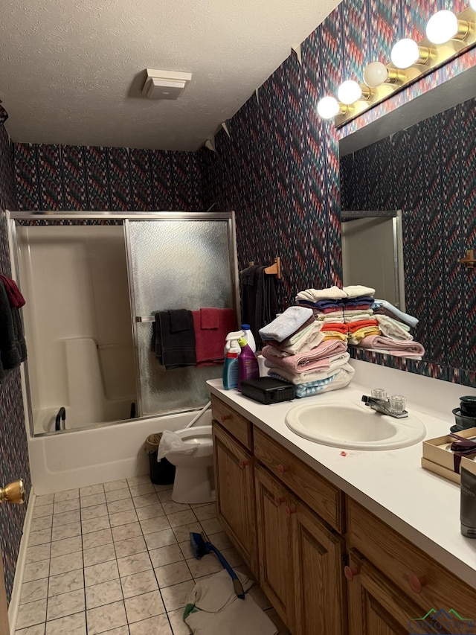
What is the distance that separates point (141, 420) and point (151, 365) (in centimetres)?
38

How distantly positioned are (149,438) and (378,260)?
6.43 ft

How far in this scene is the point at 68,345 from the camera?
362 cm

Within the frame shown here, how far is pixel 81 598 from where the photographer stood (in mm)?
1863

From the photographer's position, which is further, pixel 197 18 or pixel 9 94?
pixel 9 94

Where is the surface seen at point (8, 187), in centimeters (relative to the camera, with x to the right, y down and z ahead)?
(-151, -85, 289)

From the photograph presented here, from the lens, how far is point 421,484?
3.21 feet

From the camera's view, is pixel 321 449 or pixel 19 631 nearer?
pixel 321 449

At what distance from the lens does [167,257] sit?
2951 mm

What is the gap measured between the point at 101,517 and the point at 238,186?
225cm

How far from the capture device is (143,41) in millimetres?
2057

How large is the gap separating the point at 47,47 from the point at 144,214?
1050 mm

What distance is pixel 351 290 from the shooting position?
1.89 m

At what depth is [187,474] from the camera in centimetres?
259

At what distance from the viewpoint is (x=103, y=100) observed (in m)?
2.66

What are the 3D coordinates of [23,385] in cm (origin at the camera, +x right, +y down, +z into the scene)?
(-132, 42, 271)

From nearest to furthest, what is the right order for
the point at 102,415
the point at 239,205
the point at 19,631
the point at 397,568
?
the point at 397,568
the point at 19,631
the point at 239,205
the point at 102,415

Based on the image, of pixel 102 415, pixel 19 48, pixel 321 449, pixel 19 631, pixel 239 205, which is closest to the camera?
pixel 321 449

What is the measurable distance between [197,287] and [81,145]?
1520 mm

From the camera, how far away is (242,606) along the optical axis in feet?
5.62

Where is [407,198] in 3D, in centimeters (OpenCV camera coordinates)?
(60, -42, 155)

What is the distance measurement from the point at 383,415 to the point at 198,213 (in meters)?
1.99

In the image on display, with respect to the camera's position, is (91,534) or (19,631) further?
(91,534)
